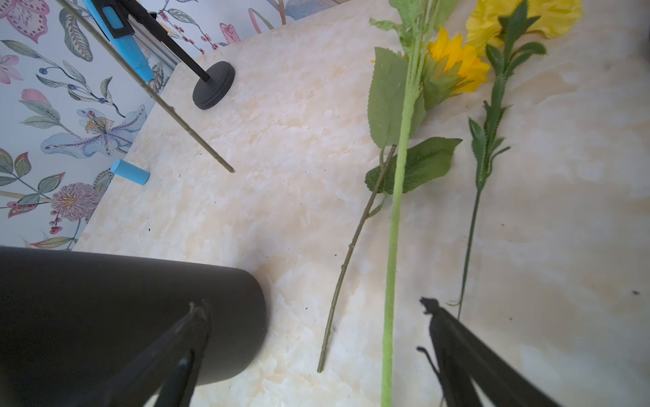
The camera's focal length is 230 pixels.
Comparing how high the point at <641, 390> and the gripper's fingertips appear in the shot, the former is lower.
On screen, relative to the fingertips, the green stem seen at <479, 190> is higher.
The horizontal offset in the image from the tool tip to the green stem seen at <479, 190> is 0.127 m to the right.
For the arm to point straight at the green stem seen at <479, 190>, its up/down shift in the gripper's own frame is 0.011 m up.
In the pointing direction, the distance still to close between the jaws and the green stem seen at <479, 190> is 0.101 m.
